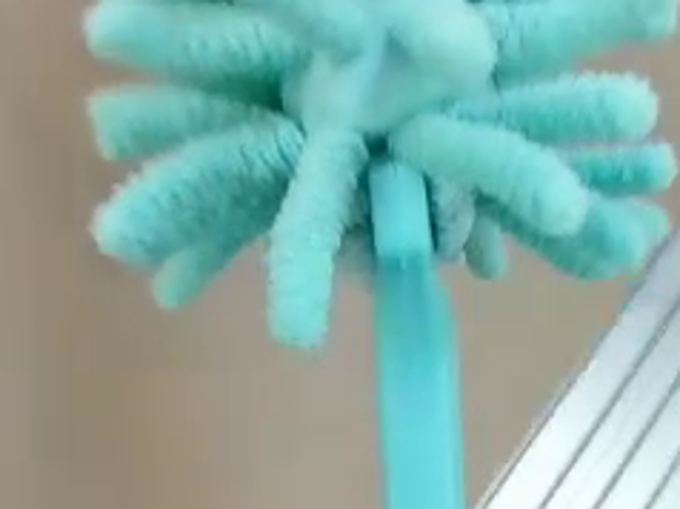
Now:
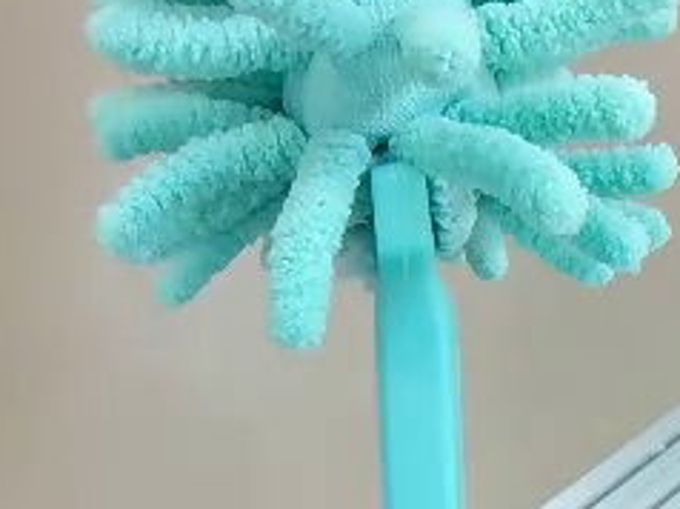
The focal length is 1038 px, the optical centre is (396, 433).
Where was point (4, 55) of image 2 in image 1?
out of view
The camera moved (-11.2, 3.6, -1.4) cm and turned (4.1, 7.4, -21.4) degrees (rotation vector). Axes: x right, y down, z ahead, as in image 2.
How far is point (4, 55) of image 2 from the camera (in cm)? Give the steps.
In image 1: out of view, so can't triangulate
Estimated depth ~ 34.1 cm
